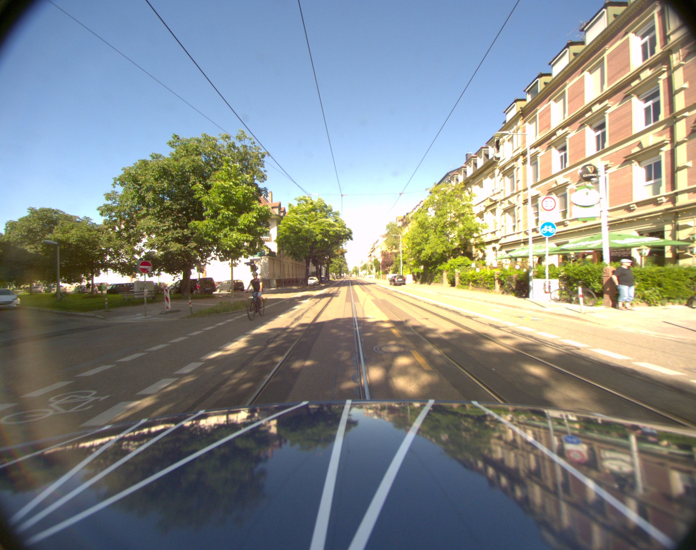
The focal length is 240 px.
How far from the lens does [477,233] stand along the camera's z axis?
26.5 metres

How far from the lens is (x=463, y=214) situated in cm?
3097

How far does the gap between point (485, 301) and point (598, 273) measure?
4804mm

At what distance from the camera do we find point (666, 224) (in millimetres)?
12051

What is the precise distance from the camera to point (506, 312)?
34.5 ft

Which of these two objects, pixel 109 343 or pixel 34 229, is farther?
pixel 34 229

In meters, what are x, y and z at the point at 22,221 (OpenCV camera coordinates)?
(-31.50, -5.46, 23.56)

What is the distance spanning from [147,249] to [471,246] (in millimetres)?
30381

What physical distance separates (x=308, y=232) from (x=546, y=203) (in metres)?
24.0

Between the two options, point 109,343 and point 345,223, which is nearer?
point 109,343

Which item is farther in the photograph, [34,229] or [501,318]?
[34,229]

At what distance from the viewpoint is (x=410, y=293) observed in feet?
69.4

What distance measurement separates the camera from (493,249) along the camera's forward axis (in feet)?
88.3

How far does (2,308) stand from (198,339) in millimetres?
19980

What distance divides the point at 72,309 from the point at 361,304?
17.2 metres

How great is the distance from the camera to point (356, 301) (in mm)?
15747

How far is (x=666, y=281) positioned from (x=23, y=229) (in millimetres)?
44720

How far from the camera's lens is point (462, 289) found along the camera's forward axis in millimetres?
21211

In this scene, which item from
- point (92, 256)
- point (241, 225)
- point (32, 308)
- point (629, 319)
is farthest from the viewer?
point (92, 256)

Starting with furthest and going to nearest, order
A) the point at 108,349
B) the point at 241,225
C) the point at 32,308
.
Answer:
the point at 32,308
the point at 241,225
the point at 108,349

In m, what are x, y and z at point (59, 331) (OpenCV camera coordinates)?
(-10.64, 1.98, 8.98)

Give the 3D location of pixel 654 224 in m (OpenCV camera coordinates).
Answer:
(15.66, -2.74, 12.55)

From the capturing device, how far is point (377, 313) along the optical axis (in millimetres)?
10608
